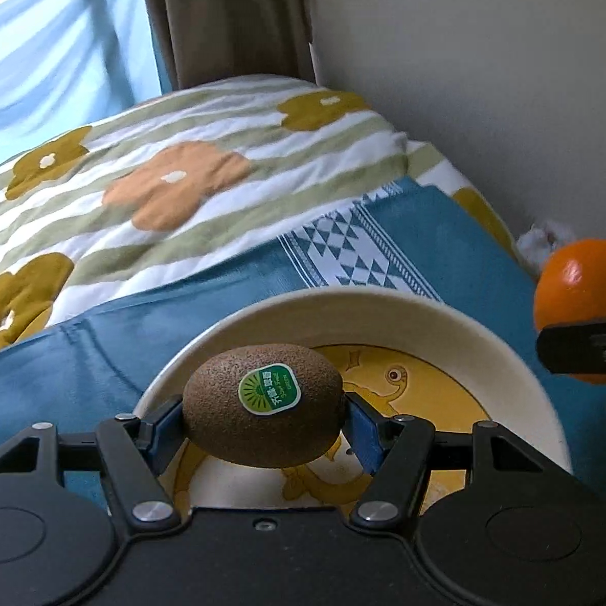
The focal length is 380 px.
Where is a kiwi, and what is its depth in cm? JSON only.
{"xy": [267, 407], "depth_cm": 11.8}
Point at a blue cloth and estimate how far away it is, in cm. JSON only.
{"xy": [60, 56], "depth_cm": 95.5}
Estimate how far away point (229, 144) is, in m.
0.740
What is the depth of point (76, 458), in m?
0.089
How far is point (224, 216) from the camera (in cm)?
60.5
